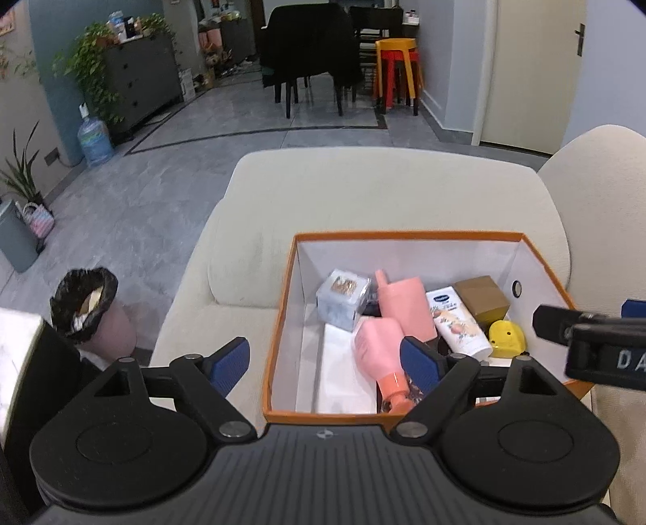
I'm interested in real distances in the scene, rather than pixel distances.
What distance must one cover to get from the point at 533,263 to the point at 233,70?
4641mm

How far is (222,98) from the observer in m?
2.511

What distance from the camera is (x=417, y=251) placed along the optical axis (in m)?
0.327

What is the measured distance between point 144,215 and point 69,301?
68.8 centimetres

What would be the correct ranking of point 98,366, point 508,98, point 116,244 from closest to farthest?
point 98,366
point 116,244
point 508,98

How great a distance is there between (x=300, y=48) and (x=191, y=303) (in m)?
1.736

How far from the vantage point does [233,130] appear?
5.948 ft

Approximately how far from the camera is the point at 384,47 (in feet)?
5.054

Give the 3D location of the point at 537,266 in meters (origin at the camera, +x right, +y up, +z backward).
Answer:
(0.239, 0.005, -0.278)

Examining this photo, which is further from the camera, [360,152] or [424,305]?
[360,152]

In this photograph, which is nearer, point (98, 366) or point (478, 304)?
point (478, 304)

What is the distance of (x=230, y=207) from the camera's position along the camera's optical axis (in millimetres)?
441

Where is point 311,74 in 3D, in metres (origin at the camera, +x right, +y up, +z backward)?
(-0.092, 1.238, -1.614)

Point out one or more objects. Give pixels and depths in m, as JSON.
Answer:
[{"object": "box", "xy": [279, 319], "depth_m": 0.239}]

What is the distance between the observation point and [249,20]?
12.225 ft

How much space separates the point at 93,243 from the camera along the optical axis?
3.647ft

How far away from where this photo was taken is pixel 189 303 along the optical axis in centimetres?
41.4
